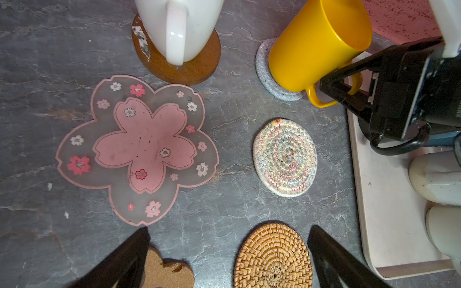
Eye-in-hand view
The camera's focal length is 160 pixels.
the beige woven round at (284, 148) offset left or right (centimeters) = 8 to the right
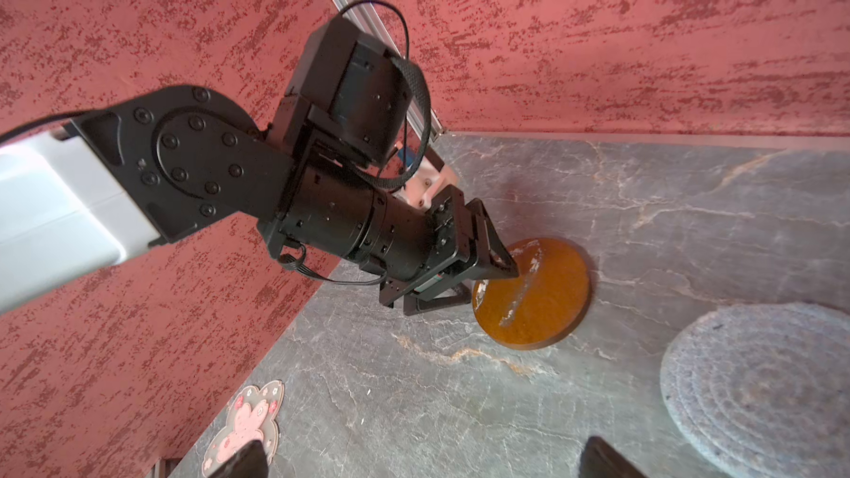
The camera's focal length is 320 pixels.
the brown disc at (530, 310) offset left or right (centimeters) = 10 to the right
